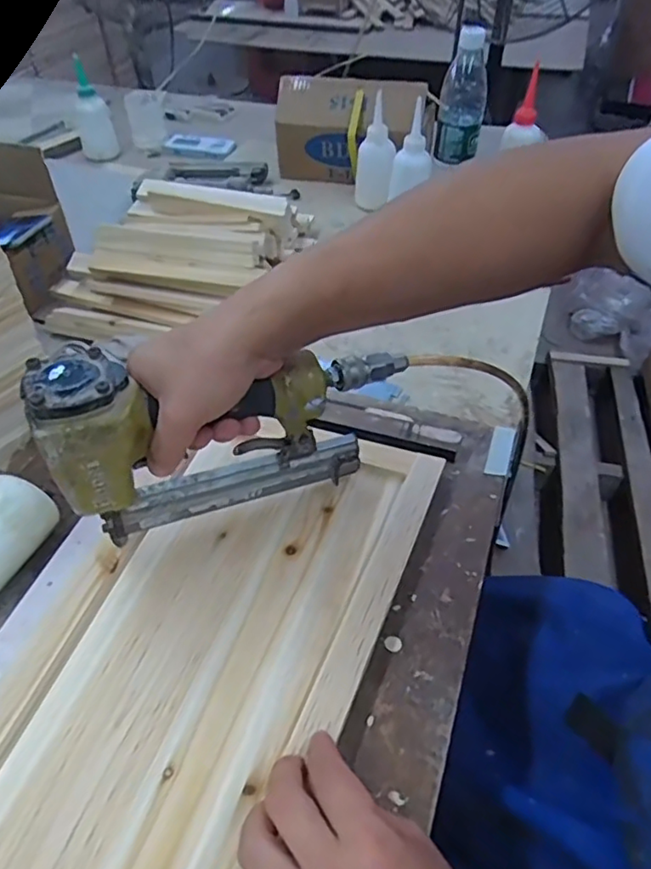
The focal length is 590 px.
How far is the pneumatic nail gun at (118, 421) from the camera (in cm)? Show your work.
Edge pixels: (29, 360), (399, 372)
Real span ≈ 27.1 cm
Apparent span = √((399 − 29)² + (372 − 360)²) = 370 px
Distance from the camera = focal length × real span ÷ apparent span = 590 × 27.1 ÷ 370 = 43.2 cm
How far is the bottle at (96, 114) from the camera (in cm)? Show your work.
Edge pixels: (74, 53), (104, 161)
Real span ≈ 19.5 cm
Apparent span = √((104 − 74)² + (161 − 53)²) = 112 px
Distance from the camera = focal length × real span ÷ apparent span = 590 × 19.5 ÷ 112 = 102.7 cm
